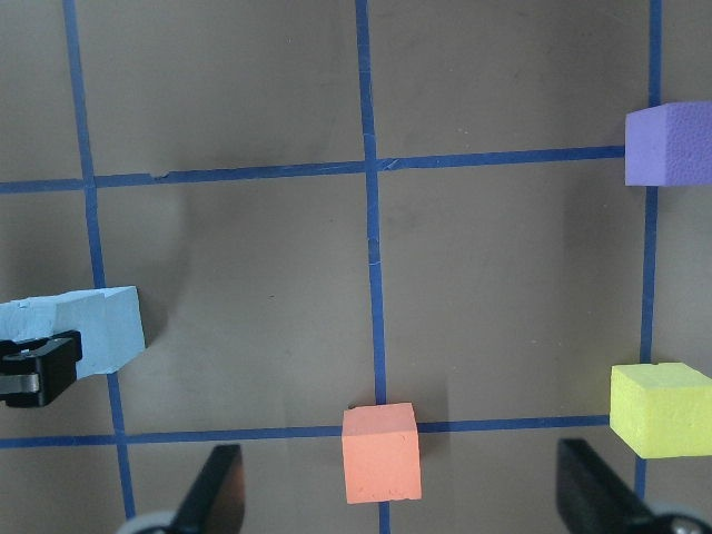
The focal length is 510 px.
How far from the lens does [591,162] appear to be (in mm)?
433

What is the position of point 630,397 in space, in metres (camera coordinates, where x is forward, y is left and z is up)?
(0.425, -0.222, -0.111)

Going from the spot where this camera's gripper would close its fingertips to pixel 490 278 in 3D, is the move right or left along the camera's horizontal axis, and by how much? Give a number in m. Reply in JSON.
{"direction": "right", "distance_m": 0.100}

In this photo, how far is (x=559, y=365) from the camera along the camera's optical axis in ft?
1.51

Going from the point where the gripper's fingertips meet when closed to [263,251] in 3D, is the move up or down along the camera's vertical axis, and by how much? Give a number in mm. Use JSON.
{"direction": "up", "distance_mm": 70}

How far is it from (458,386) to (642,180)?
0.753 feet

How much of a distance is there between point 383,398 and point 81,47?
39.8cm

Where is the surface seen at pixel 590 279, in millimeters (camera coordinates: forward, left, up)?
(448, -198, -14)

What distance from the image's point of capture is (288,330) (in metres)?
0.46

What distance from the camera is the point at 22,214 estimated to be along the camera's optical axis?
44.9 centimetres

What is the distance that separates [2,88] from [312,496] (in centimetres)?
45.3

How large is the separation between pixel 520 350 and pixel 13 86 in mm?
493

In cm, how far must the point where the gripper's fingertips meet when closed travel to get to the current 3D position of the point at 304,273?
30.4

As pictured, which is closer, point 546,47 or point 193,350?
point 546,47

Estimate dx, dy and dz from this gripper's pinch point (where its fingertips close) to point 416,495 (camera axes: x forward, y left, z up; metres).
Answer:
(0.256, -0.033, -0.128)

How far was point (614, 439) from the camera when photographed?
0.47 m

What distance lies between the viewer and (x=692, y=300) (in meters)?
0.45

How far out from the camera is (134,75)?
0.43 metres

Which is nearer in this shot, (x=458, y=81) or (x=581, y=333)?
(x=458, y=81)

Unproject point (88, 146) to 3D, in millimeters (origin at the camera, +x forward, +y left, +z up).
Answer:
(439, 235, 100)

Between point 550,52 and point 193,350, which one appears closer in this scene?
point 550,52

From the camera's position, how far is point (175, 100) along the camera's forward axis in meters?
0.43

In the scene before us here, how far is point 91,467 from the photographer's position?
0.49 meters

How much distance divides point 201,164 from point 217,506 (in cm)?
36.5

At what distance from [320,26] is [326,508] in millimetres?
432
